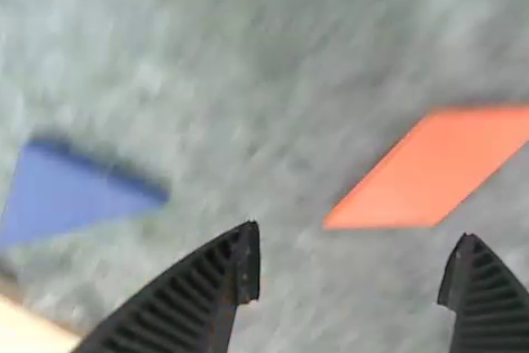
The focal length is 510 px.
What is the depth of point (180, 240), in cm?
17.7
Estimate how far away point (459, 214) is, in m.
0.164
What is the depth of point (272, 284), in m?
0.178
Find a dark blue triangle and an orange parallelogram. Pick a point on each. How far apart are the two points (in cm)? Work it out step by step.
Dark blue triangle: pixel (67, 193), depth ≈ 16.6 cm
Orange parallelogram: pixel (443, 164), depth ≈ 15.3 cm
Gap in the image plane ≈ 11.9 cm
Depth gap = 16.6 - 15.3 = 1.3 cm
Total distance = √(gap in the image plane² + depth gap²) = √(11.9² + 1.3²) = 12.0 cm
